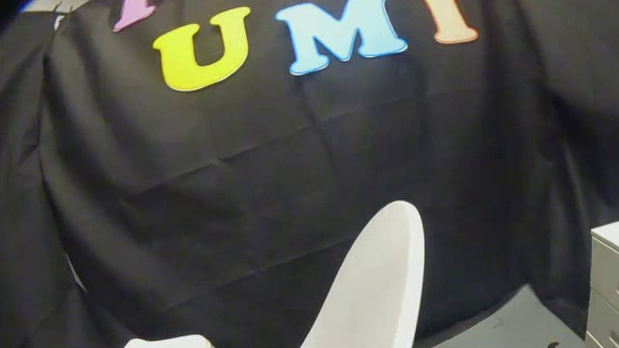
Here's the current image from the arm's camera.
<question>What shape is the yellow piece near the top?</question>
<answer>The letter U</answer>
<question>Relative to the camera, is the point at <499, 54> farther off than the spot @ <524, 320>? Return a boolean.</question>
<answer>True</answer>
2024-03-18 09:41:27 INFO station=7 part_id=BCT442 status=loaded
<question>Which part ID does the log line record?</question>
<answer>The log line records part ID BCT442.</answer>
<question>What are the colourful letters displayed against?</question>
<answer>They are displayed against a large, creased black cloth.</answer>
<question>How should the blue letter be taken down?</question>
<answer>Grip it by an edge and pull it away gently so that it doesn't bend or tug on what's behind it.</answer>
